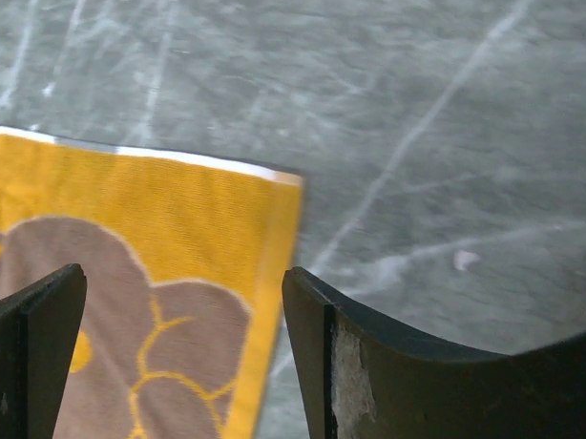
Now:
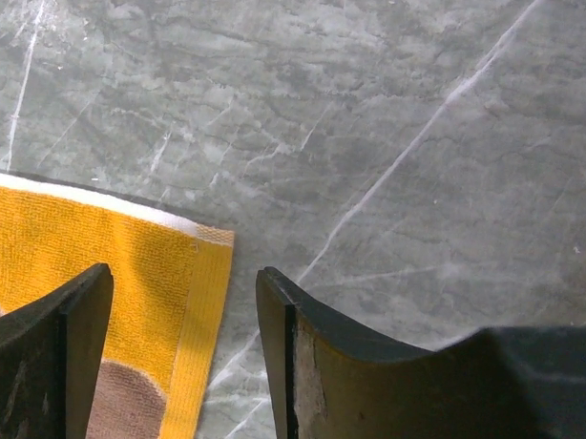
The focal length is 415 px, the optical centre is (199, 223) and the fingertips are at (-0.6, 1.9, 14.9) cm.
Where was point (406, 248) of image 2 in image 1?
[464, 158]
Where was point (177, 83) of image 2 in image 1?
[271, 52]
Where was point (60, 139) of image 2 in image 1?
[185, 102]
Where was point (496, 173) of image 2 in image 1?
[541, 90]
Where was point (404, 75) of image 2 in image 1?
[450, 24]
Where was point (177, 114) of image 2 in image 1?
[271, 74]
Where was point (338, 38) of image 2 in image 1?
[394, 4]
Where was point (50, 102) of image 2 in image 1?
[178, 76]
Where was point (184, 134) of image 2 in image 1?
[277, 88]
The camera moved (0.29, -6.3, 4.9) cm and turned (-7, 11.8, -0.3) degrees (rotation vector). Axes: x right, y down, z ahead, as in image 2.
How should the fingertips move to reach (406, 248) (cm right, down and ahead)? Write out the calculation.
In image 1: (464, 158)
Lens distortion: small
Without the rotation = (464, 158) rotated by (7, -11.8, 0.3) degrees = (362, 115)
Disparity in y = 115 − 248 = -133 px
Pixels from centre = 115 − 223 = -108 px
Depth = (focal length × move down − pixels from centre × move ahead) ÷ disparity = (415 × (-6.3) − (-108) × 4.9) ÷ (-133) = (-2614.5 − (-529.2)) ÷ (-133) = -2085.3 ÷ (-133) = 15.7 cm
Right of the camera = (x − centre x) × depth ÷ focal length = (406 − 199) × 15.7 ÷ 415 = 7.8 cm
Down from the camera = (y − centre y) × depth ÷ focal length = (248 − 223) × 15.7 ÷ 415 = 0.9 cm
Offset = (right, down, depth) − fingertips = (7.8, 0.9, 15.7) − (-0.6, 1.9, 14.9) = (8.4, -1.0, 0.8) cm
Is that point where the fingertips would close? no
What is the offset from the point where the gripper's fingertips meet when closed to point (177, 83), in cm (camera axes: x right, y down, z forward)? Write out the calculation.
In image 1: (271, 52)
Lens distortion: small
Without the rotation = (271, 52) rotated by (7, -11.8, 0.3) degrees = (187, -8)
Disparity in y = -8 − 83 = -91 px
Pixels from centre = -8 − 223 = -231 px
Depth = (focal length × move down − pixels from centre × move ahead) ÷ disparity = (415 × (-6.3) − (-231) × 4.9) ÷ (-91) = (-2614.5 − (-1131.9)) ÷ (-91) = -1482.6 ÷ (-91) = 16.3 cm
Right of the camera = (x − centre x) × depth ÷ focal length = (177 − 199) × 16.3 ÷ 415 = -0.9 cm
Down from the camera = (y − centre y) × depth ÷ focal length = (83 − 223) × 16.3 ÷ 415 = -5.5 cm
Offset = (right, down, depth) − fingertips = (-0.9, -5.5, 16.3) − (-0.6, 1.9, 14.9) = (-0.3, -7.4, 1.4) cm
Is that point where the fingertips would close? no
